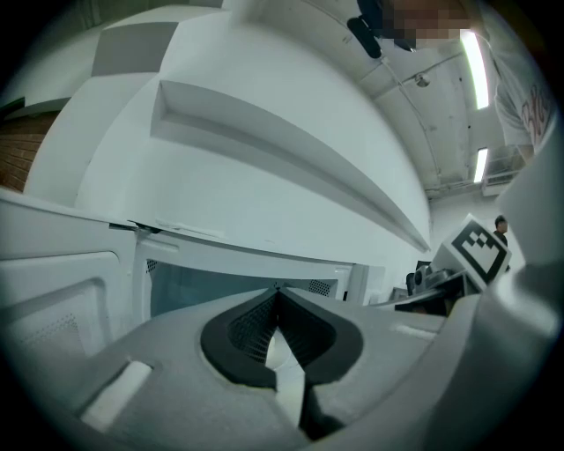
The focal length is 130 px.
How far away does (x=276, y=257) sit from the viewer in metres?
0.167

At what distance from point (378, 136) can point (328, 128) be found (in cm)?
76.3

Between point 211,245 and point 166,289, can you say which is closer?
point 211,245

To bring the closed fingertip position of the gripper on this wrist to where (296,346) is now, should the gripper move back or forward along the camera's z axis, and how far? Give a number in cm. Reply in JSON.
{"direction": "back", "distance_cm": 3.3}

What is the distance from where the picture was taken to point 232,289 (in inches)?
15.00

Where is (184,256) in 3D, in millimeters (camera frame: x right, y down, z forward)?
(-98, 34, 118)

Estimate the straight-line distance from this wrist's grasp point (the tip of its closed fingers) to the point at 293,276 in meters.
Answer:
0.072

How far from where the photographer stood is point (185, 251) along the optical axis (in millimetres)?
119

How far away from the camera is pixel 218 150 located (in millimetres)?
471

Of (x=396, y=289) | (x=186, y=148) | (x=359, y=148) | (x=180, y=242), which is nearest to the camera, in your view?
(x=180, y=242)

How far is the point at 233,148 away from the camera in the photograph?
49.9 cm

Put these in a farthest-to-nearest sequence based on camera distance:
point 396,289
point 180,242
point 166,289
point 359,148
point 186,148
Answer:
point 396,289
point 359,148
point 186,148
point 166,289
point 180,242

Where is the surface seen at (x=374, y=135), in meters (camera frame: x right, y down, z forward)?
(0.771, -0.720, 0.824)

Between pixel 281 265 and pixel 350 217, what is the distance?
784 mm

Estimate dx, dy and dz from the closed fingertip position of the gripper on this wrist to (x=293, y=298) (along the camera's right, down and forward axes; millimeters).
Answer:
(2, 1, -21)

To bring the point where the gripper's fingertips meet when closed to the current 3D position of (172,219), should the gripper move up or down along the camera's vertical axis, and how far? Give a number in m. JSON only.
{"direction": "up", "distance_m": 0.066}

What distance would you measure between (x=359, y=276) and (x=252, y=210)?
1.377 feet

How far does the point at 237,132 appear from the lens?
1.669 ft

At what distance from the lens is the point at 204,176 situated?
44.2 centimetres

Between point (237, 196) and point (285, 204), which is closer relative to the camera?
point (237, 196)

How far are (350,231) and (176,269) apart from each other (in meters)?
0.882

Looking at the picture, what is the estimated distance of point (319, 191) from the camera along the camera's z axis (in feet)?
2.263

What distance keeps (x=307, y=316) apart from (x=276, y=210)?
0.505 metres

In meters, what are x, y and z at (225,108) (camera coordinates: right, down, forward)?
(-0.208, -0.443, 0.395)

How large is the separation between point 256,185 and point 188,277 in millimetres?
413

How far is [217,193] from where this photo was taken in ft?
1.506

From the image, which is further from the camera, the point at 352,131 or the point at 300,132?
the point at 352,131
